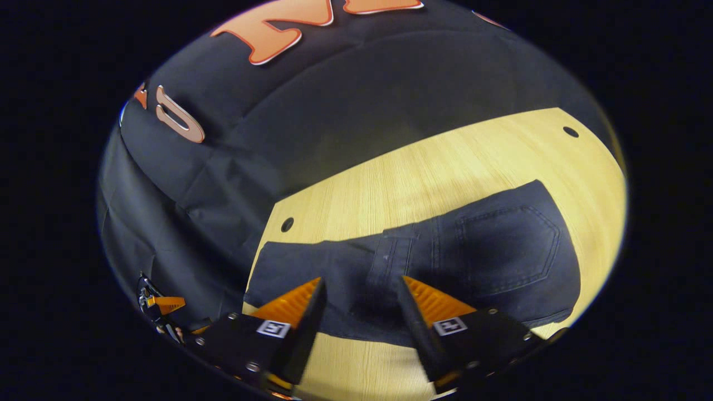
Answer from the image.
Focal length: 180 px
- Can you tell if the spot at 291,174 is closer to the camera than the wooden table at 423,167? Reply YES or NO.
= NO
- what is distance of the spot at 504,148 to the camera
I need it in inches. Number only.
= 9.7
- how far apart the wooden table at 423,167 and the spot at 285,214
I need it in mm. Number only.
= 419
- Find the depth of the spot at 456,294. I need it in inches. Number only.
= 5.5
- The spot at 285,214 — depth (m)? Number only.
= 0.522
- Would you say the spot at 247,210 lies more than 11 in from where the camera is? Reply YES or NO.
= YES
